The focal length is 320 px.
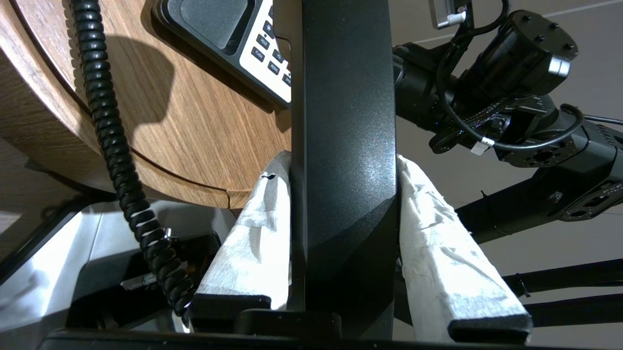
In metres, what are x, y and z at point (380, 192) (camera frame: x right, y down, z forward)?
(0.019, 0.004, 0.095)

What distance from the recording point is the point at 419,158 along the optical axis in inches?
41.24

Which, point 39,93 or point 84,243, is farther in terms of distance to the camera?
point 84,243

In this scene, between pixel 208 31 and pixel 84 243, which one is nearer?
pixel 208 31

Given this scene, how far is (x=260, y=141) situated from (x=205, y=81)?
94 millimetres

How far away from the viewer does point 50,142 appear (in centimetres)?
24.1

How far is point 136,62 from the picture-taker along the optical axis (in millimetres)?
246

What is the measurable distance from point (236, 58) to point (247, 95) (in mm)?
64

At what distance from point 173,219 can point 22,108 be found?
1.724ft

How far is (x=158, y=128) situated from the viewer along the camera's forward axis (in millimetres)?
267

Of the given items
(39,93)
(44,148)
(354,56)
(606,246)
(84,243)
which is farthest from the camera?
(606,246)

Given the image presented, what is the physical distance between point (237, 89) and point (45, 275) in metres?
0.467

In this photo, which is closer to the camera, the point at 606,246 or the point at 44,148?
the point at 44,148

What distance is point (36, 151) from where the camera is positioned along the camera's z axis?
28.1 centimetres

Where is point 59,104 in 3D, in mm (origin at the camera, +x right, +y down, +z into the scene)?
(-163, -49, 198)

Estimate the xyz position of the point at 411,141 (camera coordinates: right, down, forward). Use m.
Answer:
(0.323, -0.131, 1.071)

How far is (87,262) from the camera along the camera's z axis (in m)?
0.552

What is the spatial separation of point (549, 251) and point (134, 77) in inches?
36.47

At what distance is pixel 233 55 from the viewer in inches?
10.84

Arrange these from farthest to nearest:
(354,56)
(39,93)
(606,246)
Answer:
(606,246) > (39,93) > (354,56)

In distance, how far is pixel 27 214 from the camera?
70.3 centimetres

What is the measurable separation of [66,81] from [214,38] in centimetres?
11.4

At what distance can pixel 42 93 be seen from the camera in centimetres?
19.1
